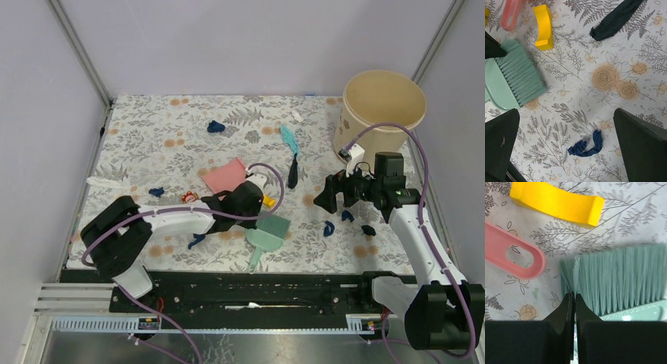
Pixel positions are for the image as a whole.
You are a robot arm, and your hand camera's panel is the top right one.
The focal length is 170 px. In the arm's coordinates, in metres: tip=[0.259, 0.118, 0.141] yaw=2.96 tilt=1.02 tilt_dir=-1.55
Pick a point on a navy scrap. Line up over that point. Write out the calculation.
Navy scrap: at (589, 153)
Going straight down, the gripper lands at: (592, 111)
Error right in the image ≈ -0.005 m
Error up in the image ≈ -0.067 m
Image right, in the arm's axes = (cos(yaw), sin(yaw)) = (cos(2.96), sin(2.96)) = (-0.984, 0.181)
Image up, in the arm's axes = (-sin(yaw), cos(yaw)) = (-0.181, -0.984)
Move = error right × image right + error up × image up = -0.005 × (-0.984, 0.181) + (-0.067) × (-0.181, -0.984) = (0.017, 0.065) m
New position = tip + move = (0.259, 0.118) + (0.017, 0.065) = (0.276, 0.183) m
Length of the move = √(0.017² + 0.065²) = 0.067 m
Already lined up (within 0.02 m)? 0.067 ≥ 0.02, so no
